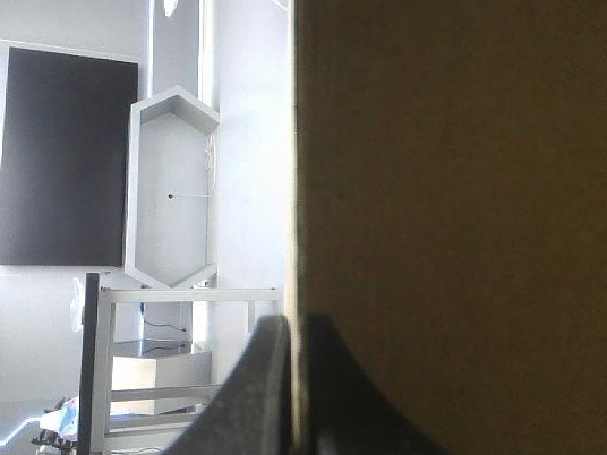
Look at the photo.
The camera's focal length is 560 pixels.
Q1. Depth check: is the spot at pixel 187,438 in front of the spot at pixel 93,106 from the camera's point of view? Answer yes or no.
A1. yes

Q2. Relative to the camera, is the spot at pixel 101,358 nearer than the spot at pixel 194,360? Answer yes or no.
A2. yes

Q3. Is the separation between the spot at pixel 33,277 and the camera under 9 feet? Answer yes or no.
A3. no

